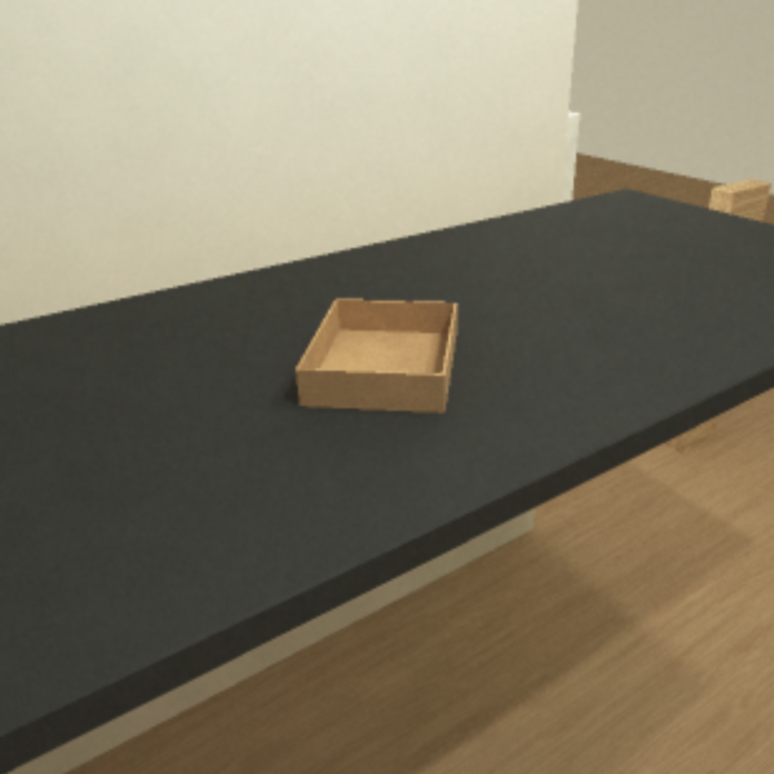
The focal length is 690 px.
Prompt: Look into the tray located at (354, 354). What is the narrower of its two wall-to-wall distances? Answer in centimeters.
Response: 12.2

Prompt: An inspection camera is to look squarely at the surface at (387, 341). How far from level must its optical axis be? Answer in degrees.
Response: 88

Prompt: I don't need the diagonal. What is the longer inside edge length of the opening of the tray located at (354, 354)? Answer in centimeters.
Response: 15.1

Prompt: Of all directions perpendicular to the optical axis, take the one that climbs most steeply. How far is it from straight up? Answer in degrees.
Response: 30

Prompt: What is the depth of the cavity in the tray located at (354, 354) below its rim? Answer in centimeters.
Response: 3.4

